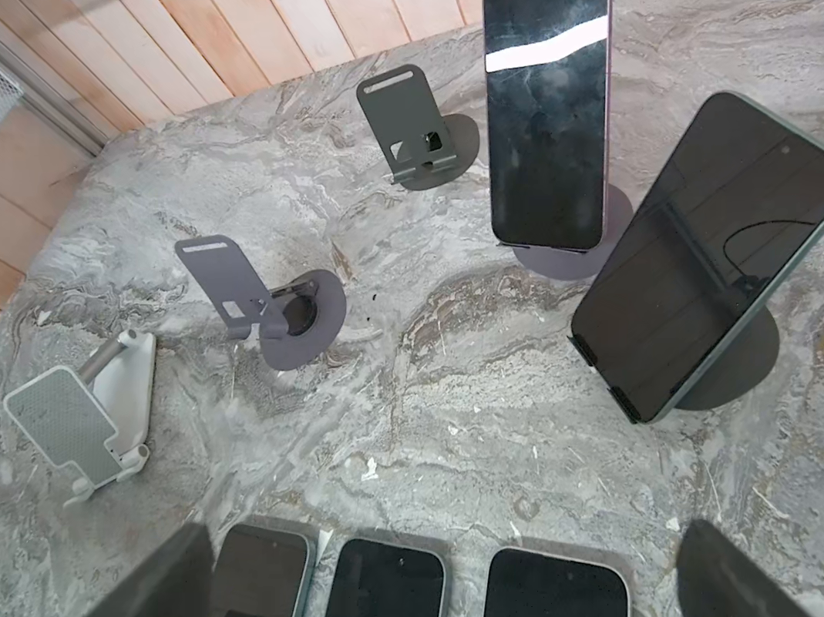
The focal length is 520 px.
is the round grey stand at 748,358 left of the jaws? no
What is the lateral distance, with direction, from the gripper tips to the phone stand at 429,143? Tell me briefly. 0.6 centimetres left, approximately.
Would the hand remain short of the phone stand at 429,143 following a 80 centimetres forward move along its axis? no
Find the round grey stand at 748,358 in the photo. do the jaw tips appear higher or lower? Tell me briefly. The jaw tips are lower in the photo.
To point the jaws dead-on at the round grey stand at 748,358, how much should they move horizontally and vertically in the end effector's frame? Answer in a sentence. Move the gripper 17.0 centimetres right and 8.6 centimetres down.
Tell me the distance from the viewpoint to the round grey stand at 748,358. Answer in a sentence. I'd estimate 28.1 centimetres.
